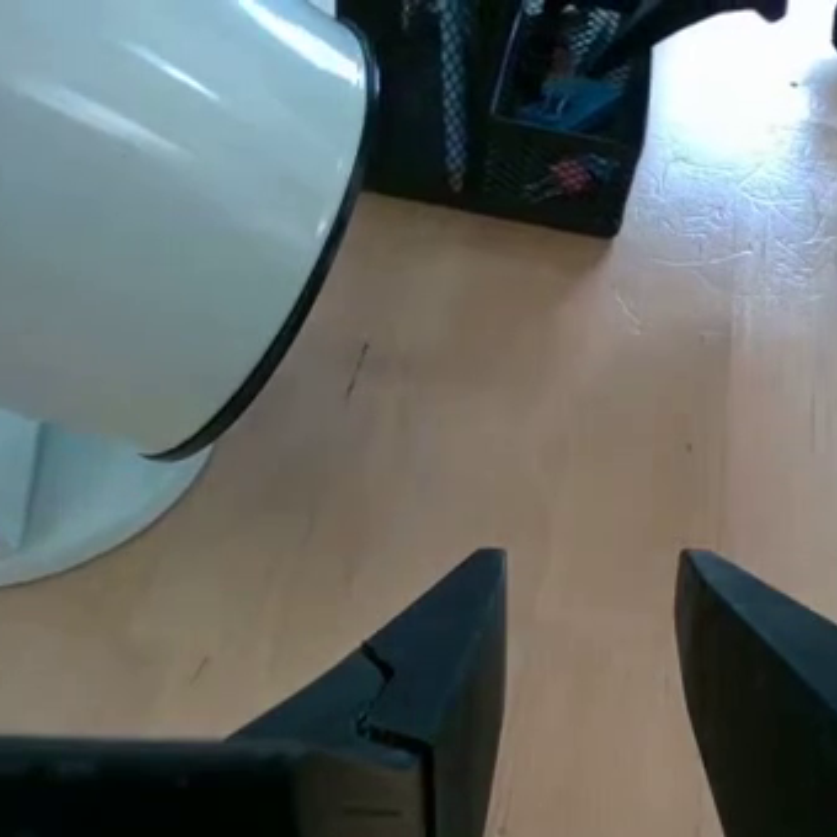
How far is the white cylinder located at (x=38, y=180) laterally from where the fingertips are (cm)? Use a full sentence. Compared with the fingertips, the white cylinder located at (x=38, y=180) sits off to the side by 8.1 cm left.
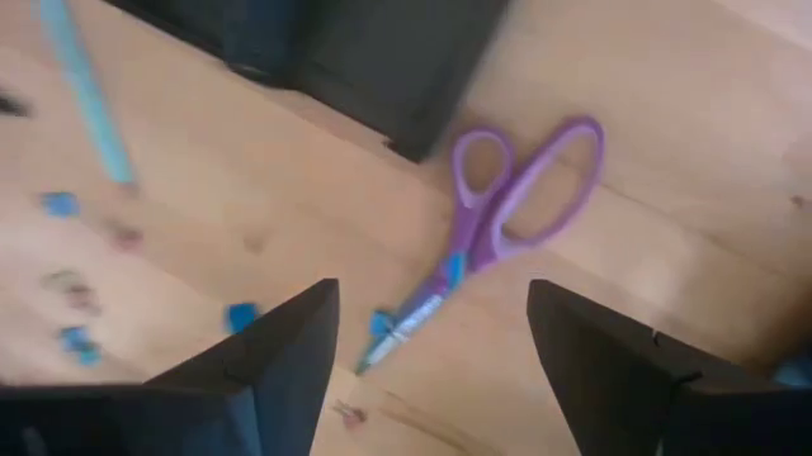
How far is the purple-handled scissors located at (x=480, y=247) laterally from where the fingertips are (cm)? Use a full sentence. Compared with the fingertips, the purple-handled scissors located at (x=480, y=247) sits off to the side by 3.1 cm right.
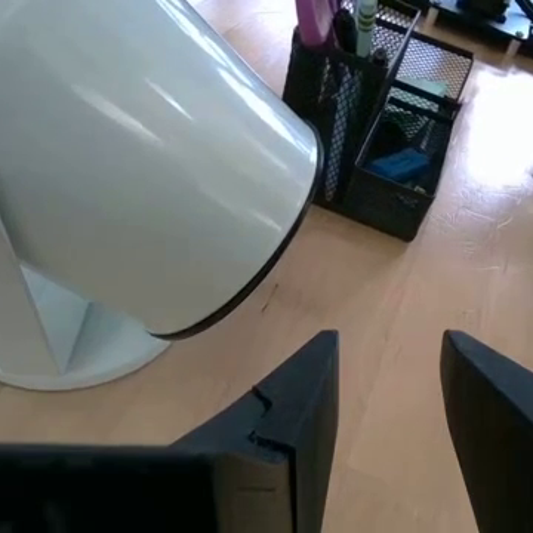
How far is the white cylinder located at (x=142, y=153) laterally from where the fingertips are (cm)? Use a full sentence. Compared with the fingertips, the white cylinder located at (x=142, y=153) sits off to the side by 6.4 cm left.
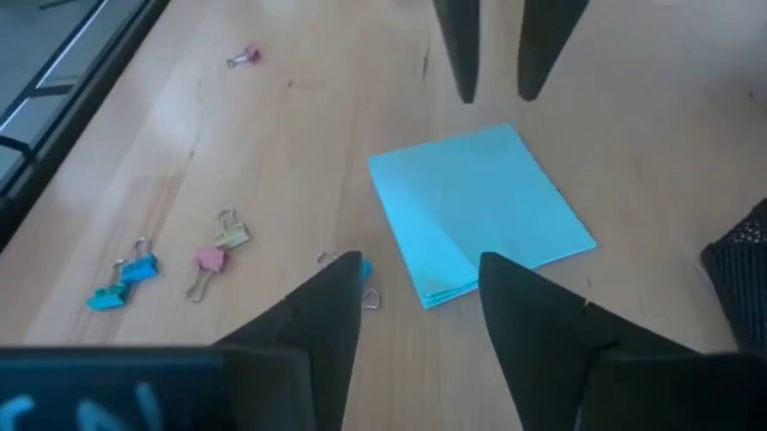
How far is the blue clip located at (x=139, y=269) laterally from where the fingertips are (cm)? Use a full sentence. Compared with the fingertips, the blue clip located at (x=139, y=269) sits off to the side by 12.1 cm left.
